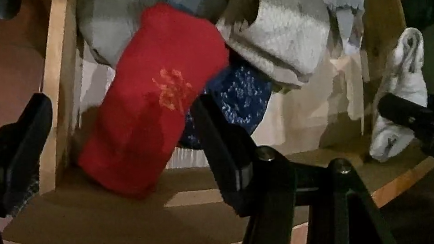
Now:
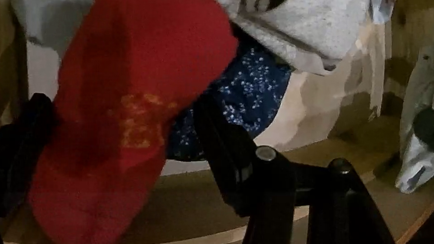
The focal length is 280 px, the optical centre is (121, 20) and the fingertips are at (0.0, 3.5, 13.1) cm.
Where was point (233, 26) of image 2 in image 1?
[227, 46]
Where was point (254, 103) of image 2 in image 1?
[244, 103]
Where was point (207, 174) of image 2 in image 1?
[207, 172]
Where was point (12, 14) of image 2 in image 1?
[78, 33]
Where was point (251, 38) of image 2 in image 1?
[239, 57]
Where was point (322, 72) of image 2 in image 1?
[297, 84]
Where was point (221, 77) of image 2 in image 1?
[219, 83]
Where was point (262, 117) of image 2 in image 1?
[252, 114]
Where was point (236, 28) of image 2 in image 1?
[230, 50]
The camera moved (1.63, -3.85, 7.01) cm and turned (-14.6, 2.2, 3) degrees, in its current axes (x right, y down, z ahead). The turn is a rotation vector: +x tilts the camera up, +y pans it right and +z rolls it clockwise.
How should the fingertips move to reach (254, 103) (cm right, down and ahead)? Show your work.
Match in image 1: (244, 103)
Lens distortion: large, but it mostly cancels out here
Corrected for the turn = (244, 103) rotated by (14.6, -2.2, -3) degrees = (229, 23)
Disparity in y = 23 - 103 = -80 px
Pixels from centre = 23 - 20 = 3 px
Depth = (focal length · move down - pixels from centre · move ahead) / disparity = (280 · (-3.85) - 3 · 7.01) / (-80) = (-1078 - 21.03) / (-80) = -1099.03 / (-80) = 13.7 cm
Right of the camera ≈ 7.2 cm
Down from the camera ≈ 4.6 cm
Offset = (right, down, depth) - fingertips = (7.2, 4.6, 13.7) - (0.0, 3.5, 13.1) = (7.2, 1.1, 0.6) cm
Between the fingers? no
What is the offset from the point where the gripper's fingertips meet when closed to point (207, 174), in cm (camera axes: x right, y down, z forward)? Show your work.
Match in image 1: (207, 172)
Lens distortion: large, but it mostly cancels out here
Corrected for the turn = (207, 172) rotated by (14.6, -2.2, -3) degrees = (193, 84)
Disparity in y = 84 - 174 = -90 px
Pixels from centre = 84 - 20 = 64 px
Depth = (focal length · move down - pixels from centre · move ahead) / disparity = (280 · (-3.85) - 64 · 7.01) / (-90) = (-1078 - 448.64) / (-90) = -1526.64 / (-90) = 17.0 cm
Right of the camera ≈ 6.0 cm
Down from the camera ≈ 10.9 cm
Offset = (right, down, depth) - fingertips = (6.0, 10.9, 17.0) - (0.0, 3.5, 13.1) = (6.0, 7.4, 3.9) cm
Between the fingers? no
